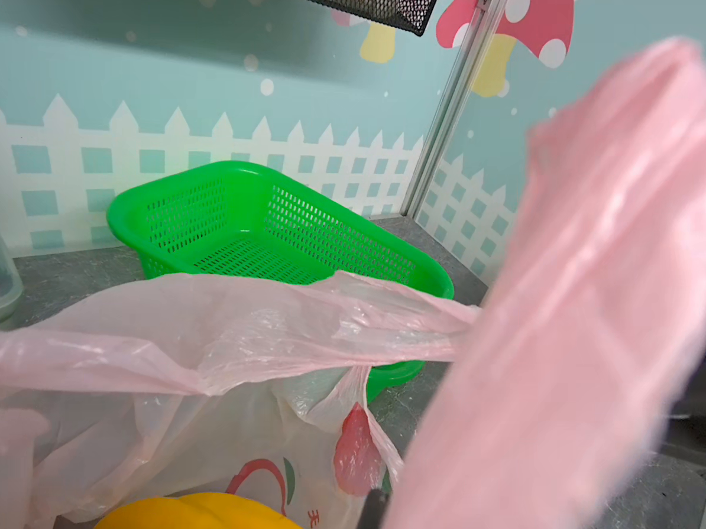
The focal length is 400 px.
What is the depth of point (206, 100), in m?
0.528
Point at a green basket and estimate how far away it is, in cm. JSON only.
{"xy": [223, 219], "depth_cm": 58.9}
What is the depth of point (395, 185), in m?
0.893
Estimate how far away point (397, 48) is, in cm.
68.0
